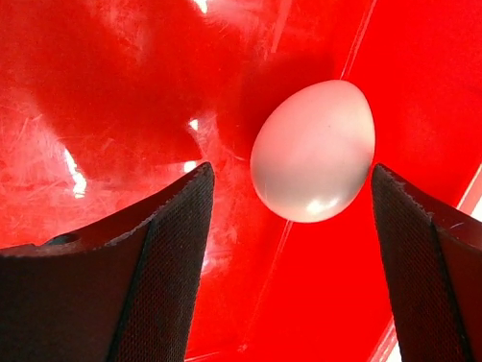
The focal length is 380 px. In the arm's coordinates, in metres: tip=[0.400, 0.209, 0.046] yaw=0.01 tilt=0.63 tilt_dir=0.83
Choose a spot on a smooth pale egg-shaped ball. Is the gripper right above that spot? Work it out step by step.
Smooth pale egg-shaped ball: pixel (312, 152)
Where the gripper would land: (289, 189)
Offset right in the picture ≈ 0.008 m
Offset up in the picture ≈ 0.017 m
Picture right, in the arm's axes = (cos(yaw), sin(yaw)) = (cos(0.01), sin(0.01)) = (1.000, 0.010)
Picture up, in the arm's axes = (-sin(yaw), cos(yaw)) = (-0.010, 1.000)
Move = offset right * picture right + offset up * picture up = 0.008 * (1.000, 0.010) + 0.017 * (-0.010, 1.000) = (0.008, 0.017) m
Goal = tip + move = (0.400, 0.209) + (0.008, 0.017) = (0.408, 0.226) m
Length of the move = sqrt(0.008^2 + 0.017^2) = 0.019 m
Lined up (within 0.02 m)? 0.019 < 0.02, so yes
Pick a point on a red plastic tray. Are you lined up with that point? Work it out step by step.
Red plastic tray: pixel (146, 38)
Where the gripper would land: (289, 189)
Offset right in the picture ≈ -0.041 m
Offset up in the picture ≈ 0.059 m
Picture right, in the arm's axes = (cos(yaw), sin(yaw)) = (cos(0.01), sin(0.01)) = (1.000, 0.010)
Picture up, in the arm's axes = (-sin(yaw), cos(yaw)) = (-0.010, 1.000)
Move = offset right * picture right + offset up * picture up = -0.041 * (1.000, 0.010) + 0.059 * (-0.010, 1.000) = (-0.042, 0.059) m
Goal = tip + move = (0.400, 0.209) + (-0.042, 0.059) = (0.358, 0.268) m
Length of the move = sqrt((-0.042)^2 + 0.059^2) = 0.072 m
Lined up (within 0.02 m)? 0.072 >= 0.02, so no
